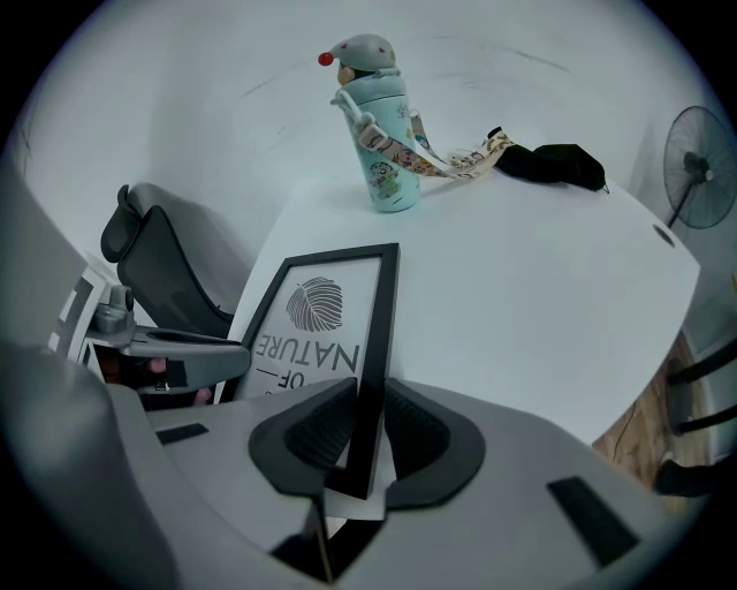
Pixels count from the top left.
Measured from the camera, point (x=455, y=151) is 31.4 centimetres away.
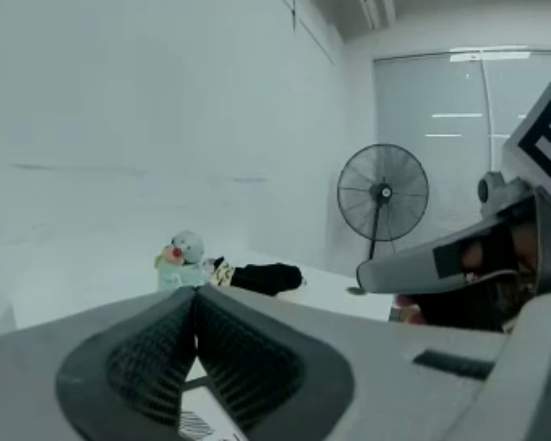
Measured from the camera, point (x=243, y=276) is 70.8 centimetres away.
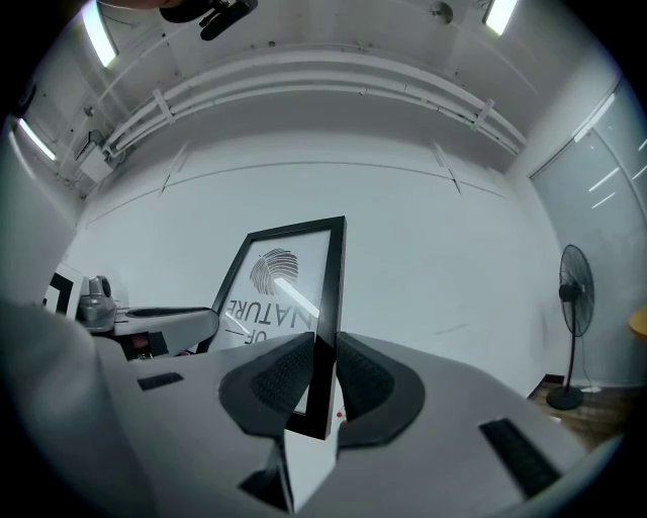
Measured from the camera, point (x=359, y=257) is 73.9 centimetres away.
